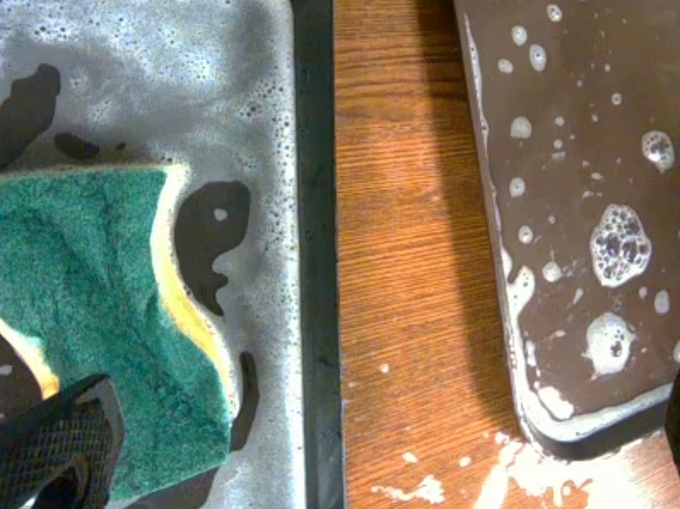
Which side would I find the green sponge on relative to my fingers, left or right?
Left.

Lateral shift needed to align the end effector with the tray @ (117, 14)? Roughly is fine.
112 millimeters left.

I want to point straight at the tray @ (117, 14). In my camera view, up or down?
Up.

